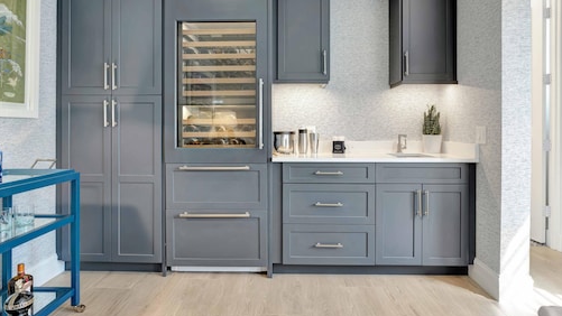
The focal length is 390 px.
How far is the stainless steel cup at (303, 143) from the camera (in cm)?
334.8
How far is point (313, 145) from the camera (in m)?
3.373
